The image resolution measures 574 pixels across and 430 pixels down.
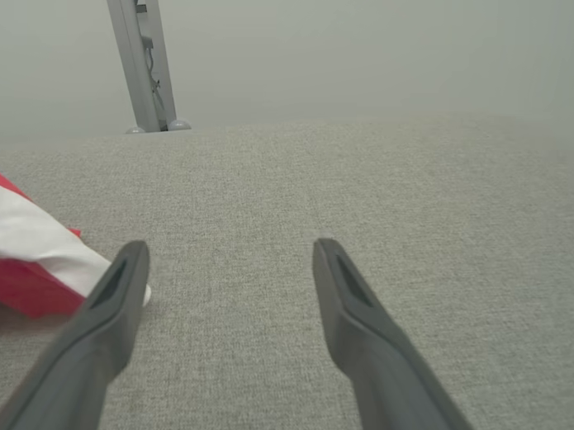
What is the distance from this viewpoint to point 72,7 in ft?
1.75

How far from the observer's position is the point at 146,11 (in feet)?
1.85

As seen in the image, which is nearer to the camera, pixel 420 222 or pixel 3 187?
pixel 3 187

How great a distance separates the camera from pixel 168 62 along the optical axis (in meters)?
0.61

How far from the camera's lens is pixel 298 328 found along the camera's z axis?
0.18 meters

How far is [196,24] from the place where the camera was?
1.922 ft

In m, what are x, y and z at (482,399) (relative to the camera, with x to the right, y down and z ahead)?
(0.073, 0.070, 0.165)

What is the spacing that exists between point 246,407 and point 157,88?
23.30 inches

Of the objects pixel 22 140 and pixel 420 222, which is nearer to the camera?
pixel 420 222

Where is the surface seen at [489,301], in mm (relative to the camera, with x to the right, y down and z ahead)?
(94, 41, 206)

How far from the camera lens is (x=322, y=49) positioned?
634mm

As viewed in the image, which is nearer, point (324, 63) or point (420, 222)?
point (420, 222)

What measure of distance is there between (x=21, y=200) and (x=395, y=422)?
5.76 inches

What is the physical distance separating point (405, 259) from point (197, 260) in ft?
0.36

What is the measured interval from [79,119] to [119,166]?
1.326ft

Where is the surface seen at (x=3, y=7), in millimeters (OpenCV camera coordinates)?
(-395, -293, 514)

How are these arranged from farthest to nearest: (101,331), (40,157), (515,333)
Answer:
1. (40,157)
2. (515,333)
3. (101,331)

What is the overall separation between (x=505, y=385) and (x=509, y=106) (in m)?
0.68

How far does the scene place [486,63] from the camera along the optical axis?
0.69 meters

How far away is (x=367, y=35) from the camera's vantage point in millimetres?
632

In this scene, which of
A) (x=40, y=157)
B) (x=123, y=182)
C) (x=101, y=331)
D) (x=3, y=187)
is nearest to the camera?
(x=101, y=331)

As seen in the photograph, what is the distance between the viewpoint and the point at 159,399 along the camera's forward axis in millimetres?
152

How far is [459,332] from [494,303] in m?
0.03
